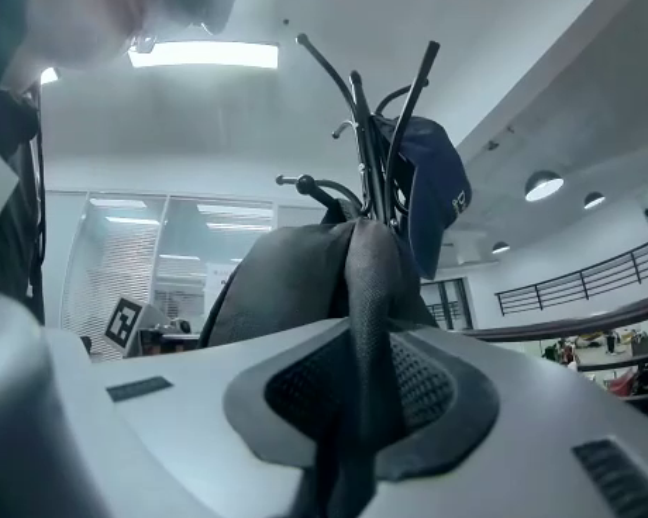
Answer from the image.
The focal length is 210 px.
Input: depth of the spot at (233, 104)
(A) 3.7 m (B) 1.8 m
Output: B
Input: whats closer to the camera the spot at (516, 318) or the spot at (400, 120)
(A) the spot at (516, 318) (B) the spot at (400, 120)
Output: B
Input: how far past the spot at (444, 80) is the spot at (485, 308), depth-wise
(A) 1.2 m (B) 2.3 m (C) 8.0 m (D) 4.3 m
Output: D
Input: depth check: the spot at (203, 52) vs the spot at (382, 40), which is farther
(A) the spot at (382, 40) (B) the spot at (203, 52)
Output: A
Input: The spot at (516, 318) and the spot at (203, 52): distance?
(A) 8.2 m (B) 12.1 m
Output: A
